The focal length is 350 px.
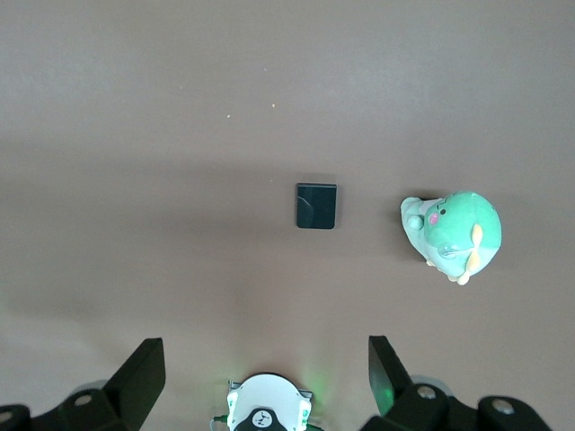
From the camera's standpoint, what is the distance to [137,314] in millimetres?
760

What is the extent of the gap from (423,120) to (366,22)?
0.615 feet

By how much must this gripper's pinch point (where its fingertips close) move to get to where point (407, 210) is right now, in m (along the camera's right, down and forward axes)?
(0.214, -0.071, 0.436)

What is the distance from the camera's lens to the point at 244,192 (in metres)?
0.661

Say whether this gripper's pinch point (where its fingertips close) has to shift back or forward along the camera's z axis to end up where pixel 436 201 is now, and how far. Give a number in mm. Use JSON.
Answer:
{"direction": "forward", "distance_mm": 391}

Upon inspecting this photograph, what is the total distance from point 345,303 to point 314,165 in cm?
28.8

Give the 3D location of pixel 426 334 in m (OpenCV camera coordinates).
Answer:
(0.279, 0.241, 0.707)

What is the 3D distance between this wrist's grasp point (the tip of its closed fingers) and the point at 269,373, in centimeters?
66.9

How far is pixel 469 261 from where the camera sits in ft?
1.544

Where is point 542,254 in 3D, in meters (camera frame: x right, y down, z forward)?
(0.469, 0.070, 0.640)

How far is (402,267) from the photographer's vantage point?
2.207 ft

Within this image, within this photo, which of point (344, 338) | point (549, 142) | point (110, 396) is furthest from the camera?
point (344, 338)

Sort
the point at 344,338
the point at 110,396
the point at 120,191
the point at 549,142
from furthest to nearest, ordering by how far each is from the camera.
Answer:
1. the point at 344,338
2. the point at 120,191
3. the point at 549,142
4. the point at 110,396

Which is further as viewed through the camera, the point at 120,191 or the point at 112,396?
the point at 120,191

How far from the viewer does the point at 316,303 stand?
2.334 feet

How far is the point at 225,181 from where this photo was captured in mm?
658

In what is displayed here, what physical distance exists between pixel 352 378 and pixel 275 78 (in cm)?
63.2

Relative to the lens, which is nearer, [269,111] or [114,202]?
[269,111]

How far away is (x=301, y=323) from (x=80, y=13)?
2.323 ft

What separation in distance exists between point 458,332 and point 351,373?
0.239m

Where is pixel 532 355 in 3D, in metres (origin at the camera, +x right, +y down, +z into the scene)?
(0.492, 0.281, 0.698)

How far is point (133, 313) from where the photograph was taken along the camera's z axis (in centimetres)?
76.0

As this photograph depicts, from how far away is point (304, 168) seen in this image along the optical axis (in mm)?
638

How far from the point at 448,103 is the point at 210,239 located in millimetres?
500

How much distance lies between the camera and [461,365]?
2.363 feet

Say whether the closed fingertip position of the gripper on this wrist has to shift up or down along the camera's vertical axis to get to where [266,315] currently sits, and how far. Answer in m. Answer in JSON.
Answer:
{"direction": "down", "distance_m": 0.148}

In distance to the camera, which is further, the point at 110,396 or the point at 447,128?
the point at 447,128
